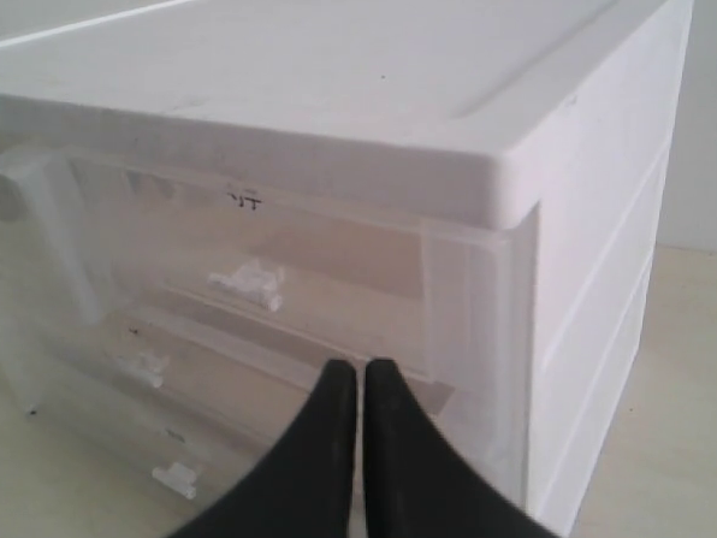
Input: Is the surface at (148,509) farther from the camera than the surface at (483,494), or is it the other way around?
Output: The surface at (148,509).
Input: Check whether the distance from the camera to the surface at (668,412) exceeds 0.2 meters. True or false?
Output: True.
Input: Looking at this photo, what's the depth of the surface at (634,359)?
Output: 0.401 meters.
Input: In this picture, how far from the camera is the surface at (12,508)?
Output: 0.356 meters.
